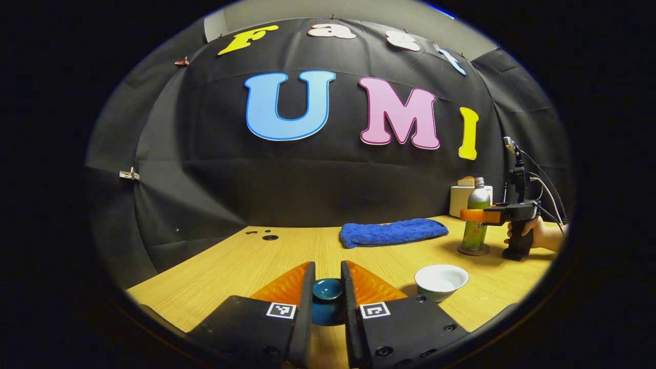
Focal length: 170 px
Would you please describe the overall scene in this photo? A gripper with orange inner fingers reaches over a light wooden table, with a small teal object between its jaws. On the table are a folded cloth, a small bowl and a bottle, and a hand on the right holds another gripper device near the bottle. Behind the table hangs a black fabric backdrop decorated with large colourful letters.
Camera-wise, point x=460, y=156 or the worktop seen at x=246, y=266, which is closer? worktop seen at x=246, y=266
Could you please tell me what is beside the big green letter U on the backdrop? The U is light blue; a pink M is beside it.
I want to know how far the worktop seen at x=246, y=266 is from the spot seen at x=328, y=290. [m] 0.260
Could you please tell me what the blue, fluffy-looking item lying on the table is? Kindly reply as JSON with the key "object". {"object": "towel"}
